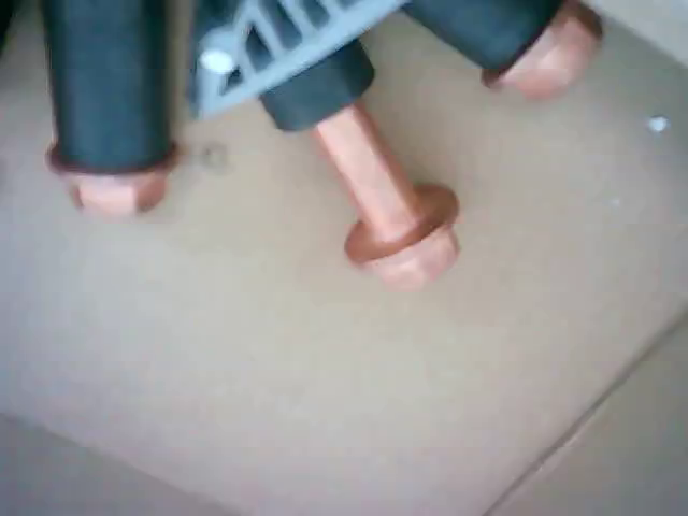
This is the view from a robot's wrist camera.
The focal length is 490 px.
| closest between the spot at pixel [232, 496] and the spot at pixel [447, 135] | the spot at pixel [447, 135] |
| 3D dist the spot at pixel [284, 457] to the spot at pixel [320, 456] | 19 millimeters |
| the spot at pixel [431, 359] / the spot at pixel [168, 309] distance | 133 millimeters |
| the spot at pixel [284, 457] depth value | 259 millimeters |
